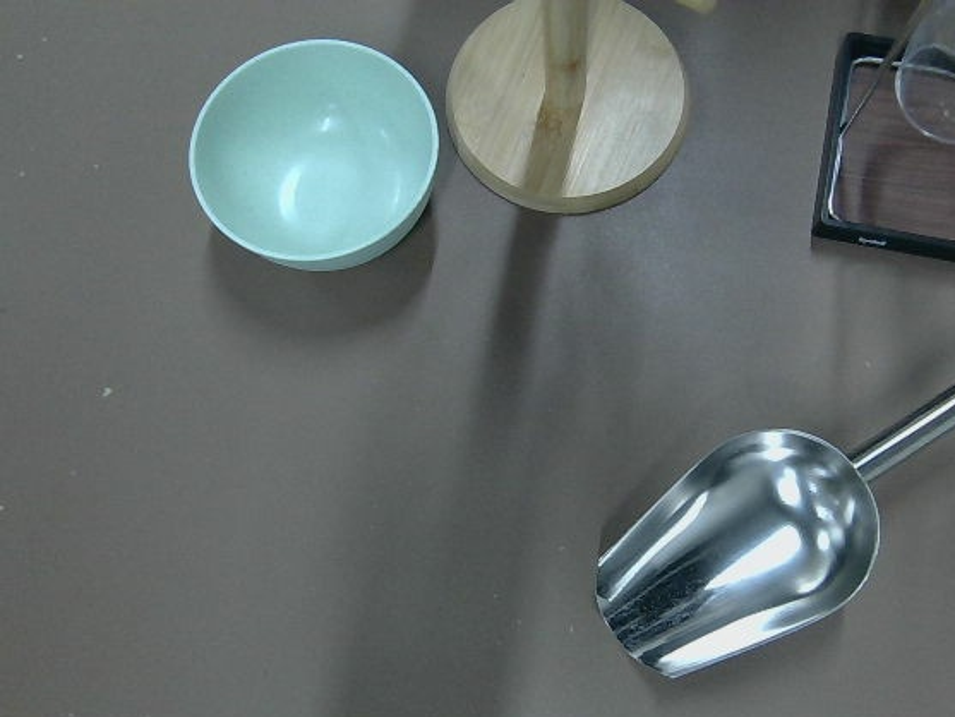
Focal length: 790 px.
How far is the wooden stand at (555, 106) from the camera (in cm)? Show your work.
Physical span ~ 14.5 cm
Endpoints: (448, 106), (686, 106)
Span in pixels = 686 - 448 = 238 px
Depth = focal length * physical span / span in pixels = 790 * 14.5 / 238 = 48.1 cm
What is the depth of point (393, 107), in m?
0.459
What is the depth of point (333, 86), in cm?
46.5
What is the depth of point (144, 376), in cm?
45.7
